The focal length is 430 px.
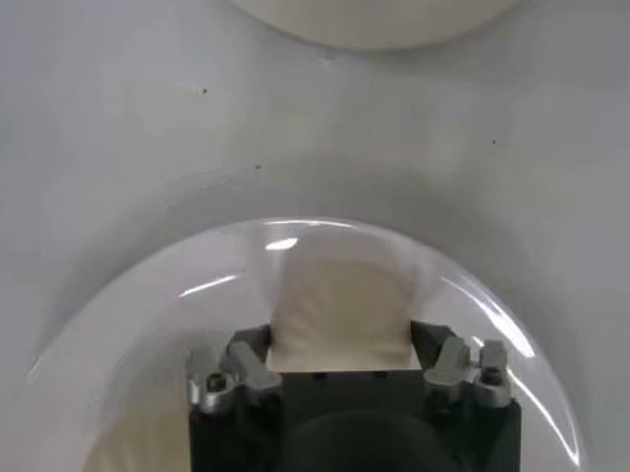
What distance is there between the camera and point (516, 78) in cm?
28.1

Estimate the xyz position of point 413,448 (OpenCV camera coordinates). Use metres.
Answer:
(0.027, 0.058, 0.114)

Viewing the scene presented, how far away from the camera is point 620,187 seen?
10.75 inches

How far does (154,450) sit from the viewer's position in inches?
9.14

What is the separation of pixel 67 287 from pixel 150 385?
3.03 inches

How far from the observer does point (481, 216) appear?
0.881 feet

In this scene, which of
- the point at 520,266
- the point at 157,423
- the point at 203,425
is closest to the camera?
the point at 203,425

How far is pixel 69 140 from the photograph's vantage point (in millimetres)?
267

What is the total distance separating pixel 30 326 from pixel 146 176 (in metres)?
0.110

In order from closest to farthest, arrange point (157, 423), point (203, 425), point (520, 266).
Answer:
point (203, 425) < point (157, 423) < point (520, 266)

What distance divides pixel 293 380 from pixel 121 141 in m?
0.192

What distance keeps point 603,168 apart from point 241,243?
24.1cm

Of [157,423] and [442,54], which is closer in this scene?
[157,423]

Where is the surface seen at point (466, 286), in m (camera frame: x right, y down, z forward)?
(0.092, 0.031, 0.253)

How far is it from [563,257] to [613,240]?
0.121ft

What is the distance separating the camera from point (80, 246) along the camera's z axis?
25.9 cm

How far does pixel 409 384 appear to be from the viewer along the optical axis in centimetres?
15.3

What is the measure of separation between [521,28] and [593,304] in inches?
7.51

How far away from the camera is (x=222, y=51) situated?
0.278 m

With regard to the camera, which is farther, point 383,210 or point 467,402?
point 383,210

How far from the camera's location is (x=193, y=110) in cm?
27.2

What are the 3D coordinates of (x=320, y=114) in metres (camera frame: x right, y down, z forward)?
(0.004, -0.078, 0.274)

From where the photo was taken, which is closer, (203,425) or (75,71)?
(203,425)
